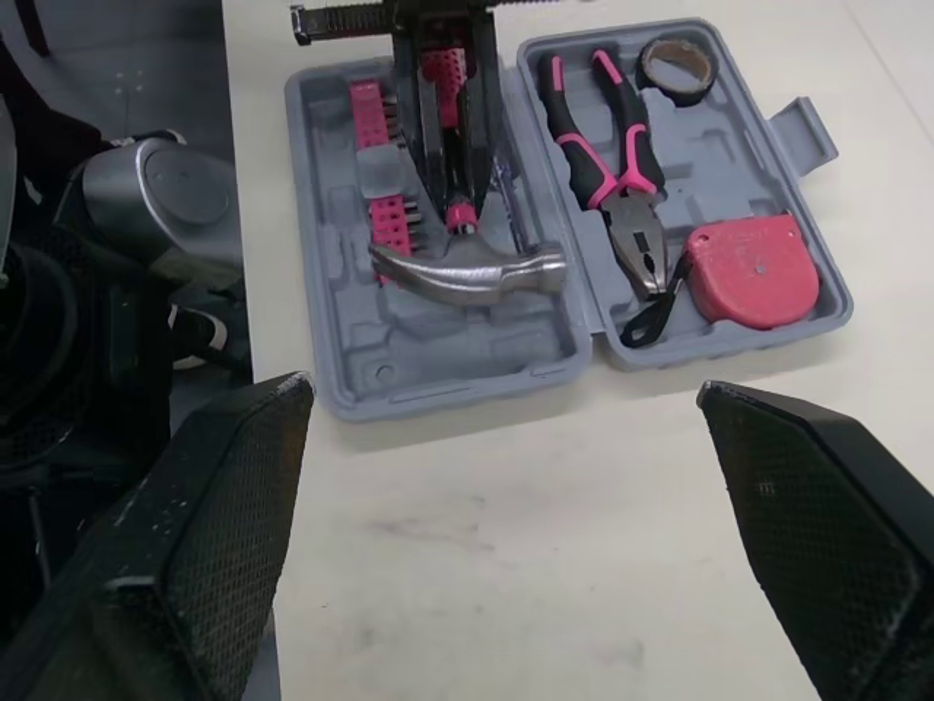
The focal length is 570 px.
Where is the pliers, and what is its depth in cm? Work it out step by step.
Location: (623, 197)
Edge pixels: (571, 187), (654, 155)
Size in the image = sqrt((654 - 571)^2 + (187 - 155)^2) = 89 px
Physical size ≈ 4.7 cm
Distance from the camera = focal length * physical size / size in the image = 570 * 4.7 / 89 = 30.1 cm
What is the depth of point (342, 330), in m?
0.260
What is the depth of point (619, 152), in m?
0.298
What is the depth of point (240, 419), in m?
0.072
